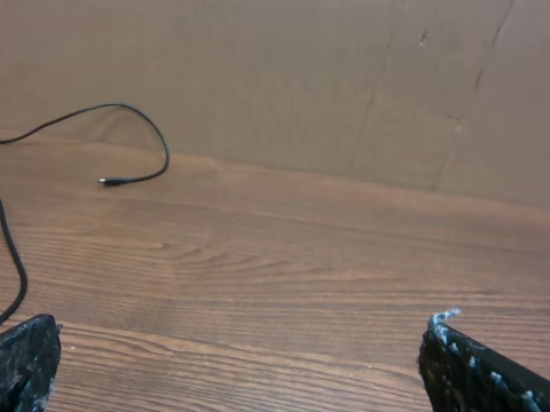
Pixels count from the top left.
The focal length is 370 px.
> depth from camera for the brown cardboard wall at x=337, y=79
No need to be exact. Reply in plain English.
By my estimate, the brown cardboard wall at x=337, y=79 is 57 cm from the camera.
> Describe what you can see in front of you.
I see a wood-grain surface with black cable on its left side, a plain brown cardboard-like wall behind it, and my two dark gripper fingertips at the bottom corners.
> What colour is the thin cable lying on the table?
Black
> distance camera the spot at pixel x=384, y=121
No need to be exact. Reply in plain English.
In this image, the depth of the spot at pixel x=384, y=121 is roughly 60 cm.
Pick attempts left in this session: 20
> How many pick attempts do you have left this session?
20 pick attempts
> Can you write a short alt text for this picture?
A black cable lies on a brown wood-grain surface in front of a plain brown wall, with dark gripper fingers at the lower corners.
